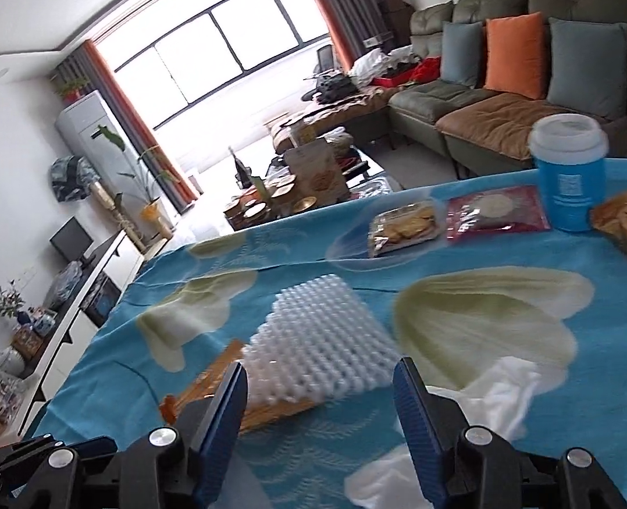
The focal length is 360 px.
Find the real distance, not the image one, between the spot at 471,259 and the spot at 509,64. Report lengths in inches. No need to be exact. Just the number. 63
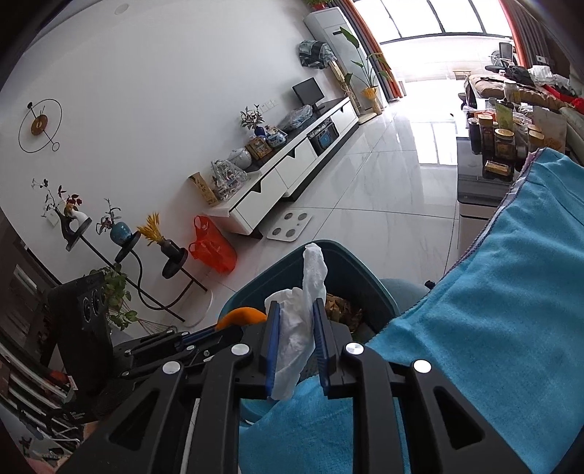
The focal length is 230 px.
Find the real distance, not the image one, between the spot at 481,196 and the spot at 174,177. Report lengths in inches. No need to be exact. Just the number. 69
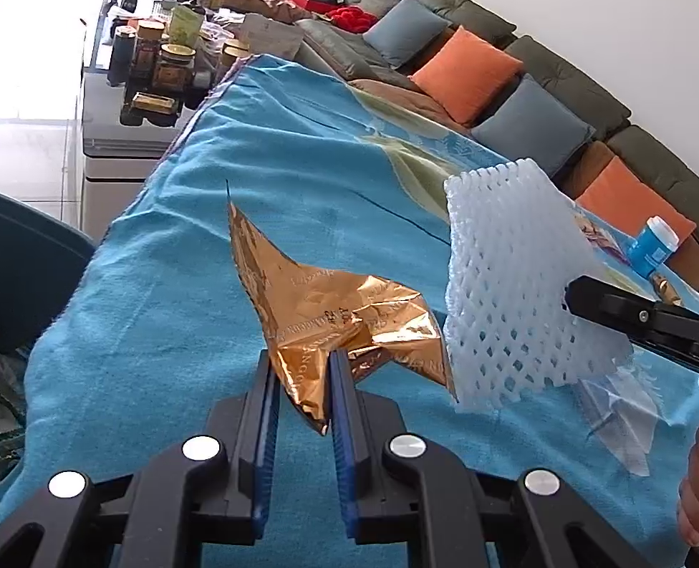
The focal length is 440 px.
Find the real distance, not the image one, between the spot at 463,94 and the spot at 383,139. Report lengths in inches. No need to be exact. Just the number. 65
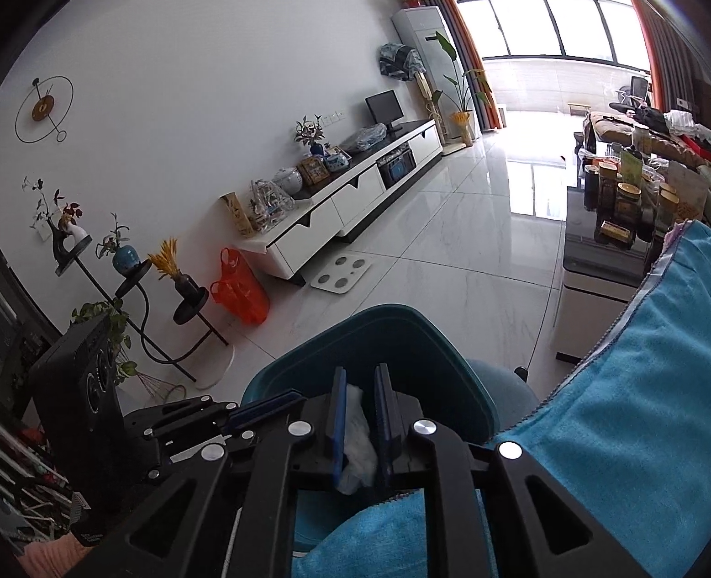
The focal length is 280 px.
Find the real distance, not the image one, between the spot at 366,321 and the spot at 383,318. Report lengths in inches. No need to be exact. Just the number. 1
